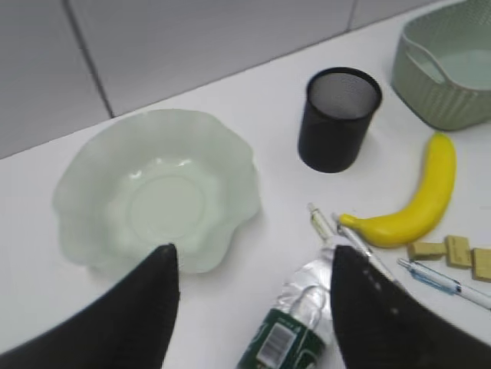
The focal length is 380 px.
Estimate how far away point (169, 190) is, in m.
0.458
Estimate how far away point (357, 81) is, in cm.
43.0
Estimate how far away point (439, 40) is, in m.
0.566
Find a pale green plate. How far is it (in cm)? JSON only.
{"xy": [167, 176], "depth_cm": 46.9}
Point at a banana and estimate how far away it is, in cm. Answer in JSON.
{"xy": [391, 231], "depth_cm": 39.2}
